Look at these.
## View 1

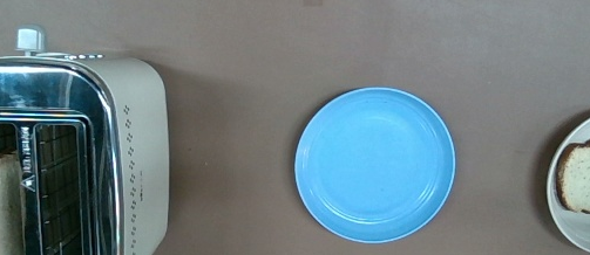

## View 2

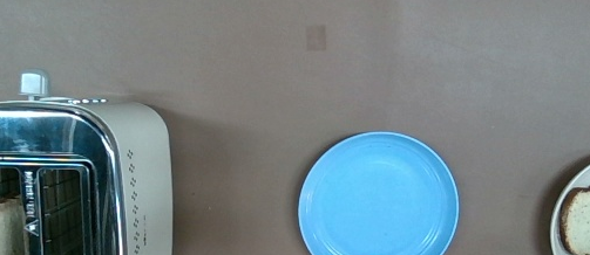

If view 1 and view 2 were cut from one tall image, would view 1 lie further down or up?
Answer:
down
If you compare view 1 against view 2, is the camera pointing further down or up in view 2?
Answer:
up
